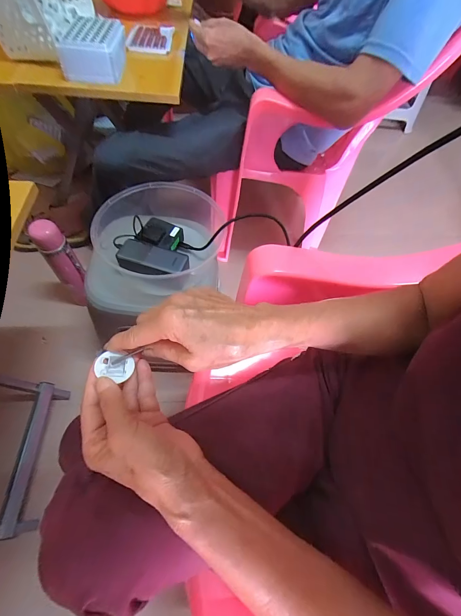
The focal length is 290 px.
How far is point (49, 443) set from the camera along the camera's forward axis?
66.6cm

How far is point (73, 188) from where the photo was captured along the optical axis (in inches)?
42.94

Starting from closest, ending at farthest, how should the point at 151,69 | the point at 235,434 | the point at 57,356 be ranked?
1. the point at 235,434
2. the point at 151,69
3. the point at 57,356

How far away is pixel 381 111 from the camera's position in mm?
577

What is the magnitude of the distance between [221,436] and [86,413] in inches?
5.03

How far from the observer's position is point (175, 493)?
201mm

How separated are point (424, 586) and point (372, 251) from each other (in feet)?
4.21

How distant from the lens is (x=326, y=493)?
0.29 metres

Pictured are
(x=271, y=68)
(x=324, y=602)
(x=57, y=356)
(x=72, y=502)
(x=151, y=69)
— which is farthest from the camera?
(x=57, y=356)

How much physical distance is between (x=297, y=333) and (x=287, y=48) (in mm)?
727

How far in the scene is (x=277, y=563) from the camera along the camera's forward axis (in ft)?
0.66

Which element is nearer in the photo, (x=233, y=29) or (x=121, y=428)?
(x=121, y=428)

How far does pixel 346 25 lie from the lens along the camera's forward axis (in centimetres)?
54.5

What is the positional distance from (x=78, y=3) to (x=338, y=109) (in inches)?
26.01

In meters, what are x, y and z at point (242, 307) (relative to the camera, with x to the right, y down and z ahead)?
(0.010, 0.000, 0.247)

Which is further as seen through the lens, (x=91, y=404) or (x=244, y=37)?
(x=244, y=37)

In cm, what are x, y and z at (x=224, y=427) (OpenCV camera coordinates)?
(-0.6, 12.2, 29.3)

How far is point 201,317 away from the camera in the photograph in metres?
0.23

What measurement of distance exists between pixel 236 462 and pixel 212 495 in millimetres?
68

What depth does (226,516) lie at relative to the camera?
0.679ft

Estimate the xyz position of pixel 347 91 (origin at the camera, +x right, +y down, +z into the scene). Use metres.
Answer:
(0.211, -0.391, 0.517)

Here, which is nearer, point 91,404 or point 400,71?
point 91,404

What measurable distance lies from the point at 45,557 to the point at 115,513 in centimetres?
5.9
